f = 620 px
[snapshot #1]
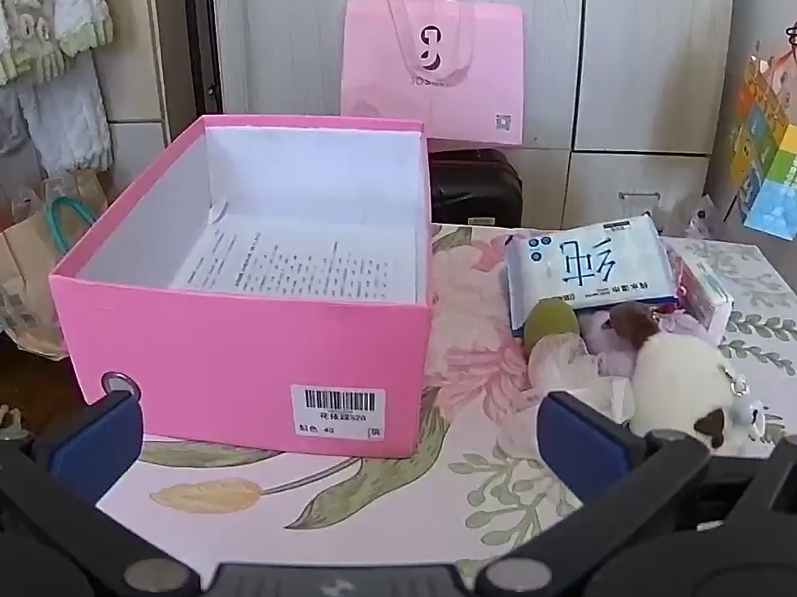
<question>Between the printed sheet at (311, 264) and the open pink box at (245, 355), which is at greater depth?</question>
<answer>printed sheet</answer>
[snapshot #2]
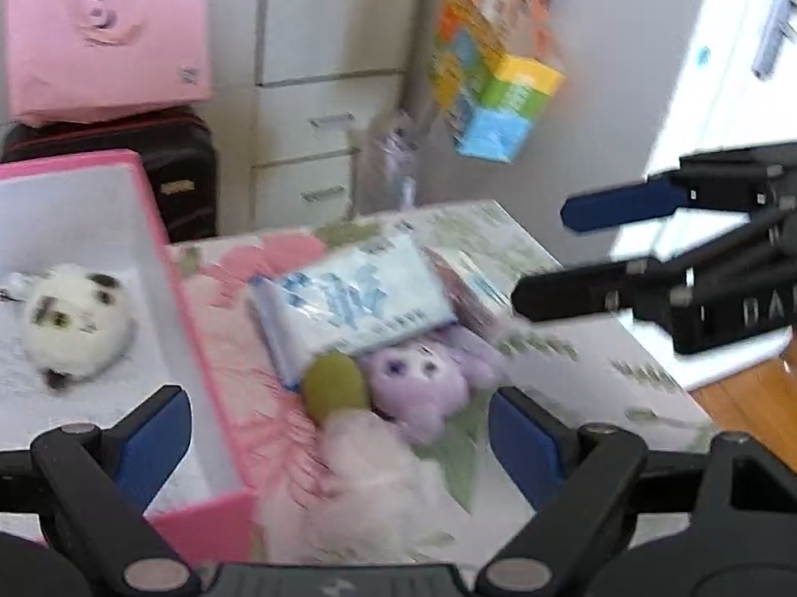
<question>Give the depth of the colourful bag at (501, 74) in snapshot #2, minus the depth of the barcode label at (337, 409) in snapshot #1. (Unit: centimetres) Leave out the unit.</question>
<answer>54.0</answer>
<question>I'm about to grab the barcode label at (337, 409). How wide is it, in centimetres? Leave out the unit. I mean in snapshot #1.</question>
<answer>5.1</answer>
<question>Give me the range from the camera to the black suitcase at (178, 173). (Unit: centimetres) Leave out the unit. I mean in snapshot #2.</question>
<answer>92.8</answer>
